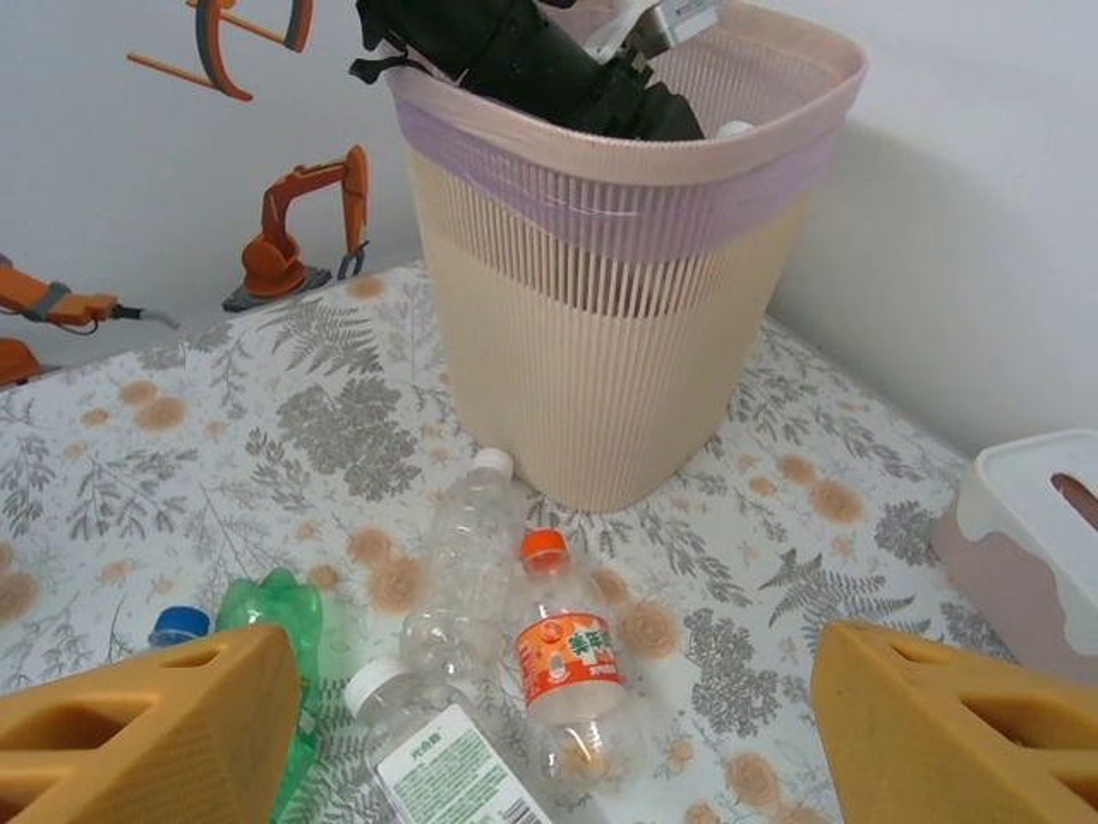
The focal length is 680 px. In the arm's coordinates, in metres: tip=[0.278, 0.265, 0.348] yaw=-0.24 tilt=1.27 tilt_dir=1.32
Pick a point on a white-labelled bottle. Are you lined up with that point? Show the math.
White-labelled bottle: pixel (429, 764)
Going straight down, the gripper lands: below the picture
Offset right in the picture ~ -0.053 m
Offset up in the picture ~ 0.084 m
Picture right, in the arm's axes = (cos(yaw), sin(yaw)) = (cos(-0.24), sin(-0.24)) = (0.971, -0.238)
Picture up, in the arm's axes = (-sin(yaw), cos(yaw)) = (0.238, 0.971)
Move = offset right * picture right + offset up * picture up = -0.053 * (0.971, -0.238) + 0.084 * (0.238, 0.971) = (-0.031, 0.094) m
Goal = tip + move = (0.278, 0.265) + (-0.031, 0.094) = (0.247, 0.359) m
Length of the move = sqrt((-0.031)**2 + 0.094**2) = 0.099 m
Lined up (within 0.02 m)? 0.099 >= 0.02, so no
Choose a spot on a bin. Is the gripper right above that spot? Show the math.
Bin: pixel (601, 344)
Going straight down, the gripper lands: below the picture
Offset right in the picture ~ 0.034 m
Offset up in the picture ~ 0.266 m
Picture right, in the arm's axes = (cos(yaw), sin(yaw)) = (cos(-0.24), sin(-0.24)) = (0.971, -0.238)
Picture up, in the arm's axes = (-sin(yaw), cos(yaw)) = (0.238, 0.971)
Move = offset right * picture right + offset up * picture up = 0.034 * (0.971, -0.238) + 0.266 * (0.238, 0.971) = (0.096, 0.250) m
Goal = tip + move = (0.278, 0.265) + (0.096, 0.250) = (0.374, 0.515) m
Length of the move = sqrt(0.096**2 + 0.250**2) = 0.268 m
Lined up (within 0.02 m)? 0.268 >= 0.02, so no
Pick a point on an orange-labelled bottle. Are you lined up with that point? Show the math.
Orange-labelled bottle: pixel (575, 661)
Going straight down, the gripper lands: below the picture
Offset right in the picture ~ 0.023 m
Offset up in the picture ~ 0.132 m
Picture right, in the arm's axes = (cos(yaw), sin(yaw)) = (cos(-0.24), sin(-0.24)) = (0.971, -0.238)
Picture up, in the arm's axes = (-sin(yaw), cos(yaw)) = (0.238, 0.971)
Move = offset right * picture right + offset up * picture up = 0.023 * (0.971, -0.238) + 0.132 * (0.238, 0.971) = (0.054, 0.123) m
Goal = tip + move = (0.278, 0.265) + (0.054, 0.123) = (0.332, 0.388) m
Length of the move = sqrt(0.054**2 + 0.123**2) = 0.134 m
Lined up (within 0.02 m)? 0.134 >= 0.02, so no
